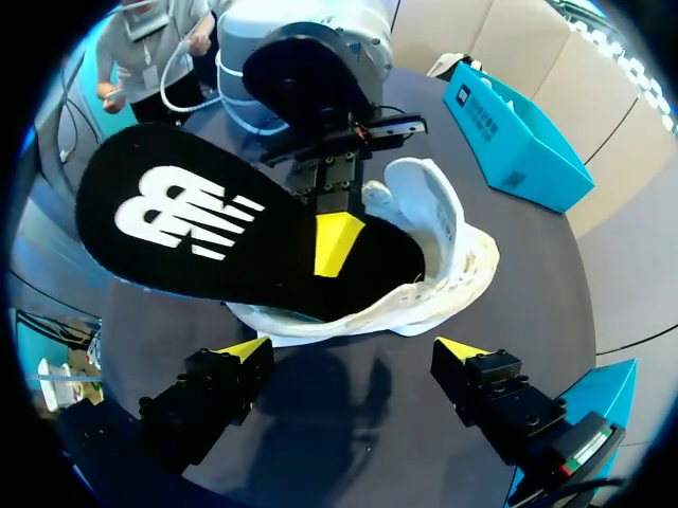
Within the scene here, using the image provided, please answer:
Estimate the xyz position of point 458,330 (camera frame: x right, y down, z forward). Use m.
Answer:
(0.124, 0.084, 0.237)

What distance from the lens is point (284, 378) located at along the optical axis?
194mm

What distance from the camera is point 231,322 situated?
8.10 inches

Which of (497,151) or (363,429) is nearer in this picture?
(363,429)

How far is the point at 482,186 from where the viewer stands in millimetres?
345

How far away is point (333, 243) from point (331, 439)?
0.20 m

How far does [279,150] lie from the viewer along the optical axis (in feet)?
0.51

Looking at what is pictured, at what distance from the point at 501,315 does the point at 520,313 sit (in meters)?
0.04

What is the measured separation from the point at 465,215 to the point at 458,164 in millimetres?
122

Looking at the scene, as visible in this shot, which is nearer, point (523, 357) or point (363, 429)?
point (363, 429)

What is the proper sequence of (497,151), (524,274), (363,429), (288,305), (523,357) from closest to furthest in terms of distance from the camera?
(288,305) < (363,429) < (523,357) < (524,274) < (497,151)

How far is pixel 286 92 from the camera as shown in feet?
0.35

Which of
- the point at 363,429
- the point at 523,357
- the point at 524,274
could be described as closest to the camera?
the point at 363,429

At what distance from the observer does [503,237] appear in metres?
0.30

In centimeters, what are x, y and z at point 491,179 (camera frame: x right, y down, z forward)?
(25.8, -15.3, 34.3)

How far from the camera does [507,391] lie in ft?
0.17

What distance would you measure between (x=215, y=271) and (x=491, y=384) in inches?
4.13

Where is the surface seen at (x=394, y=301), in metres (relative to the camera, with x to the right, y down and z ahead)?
(0.025, 0.025, 0.133)

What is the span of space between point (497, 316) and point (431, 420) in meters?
0.16

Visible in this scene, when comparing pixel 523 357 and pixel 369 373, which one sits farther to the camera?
pixel 523 357

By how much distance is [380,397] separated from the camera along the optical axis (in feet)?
0.65

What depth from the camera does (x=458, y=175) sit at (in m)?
0.34

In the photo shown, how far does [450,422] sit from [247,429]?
0.743 feet
